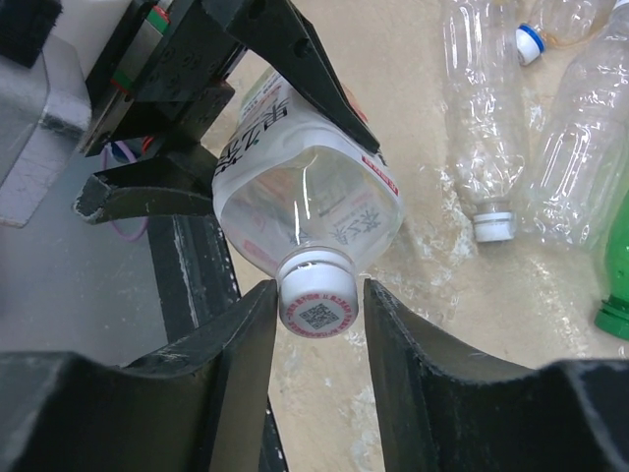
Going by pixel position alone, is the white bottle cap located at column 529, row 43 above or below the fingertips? Above.
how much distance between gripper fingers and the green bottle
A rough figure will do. 25 centimeters.
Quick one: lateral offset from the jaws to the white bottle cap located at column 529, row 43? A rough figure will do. Right by 18 centimeters.
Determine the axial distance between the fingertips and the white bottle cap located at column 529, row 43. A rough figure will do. 25 centimeters.
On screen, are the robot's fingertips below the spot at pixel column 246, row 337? No.
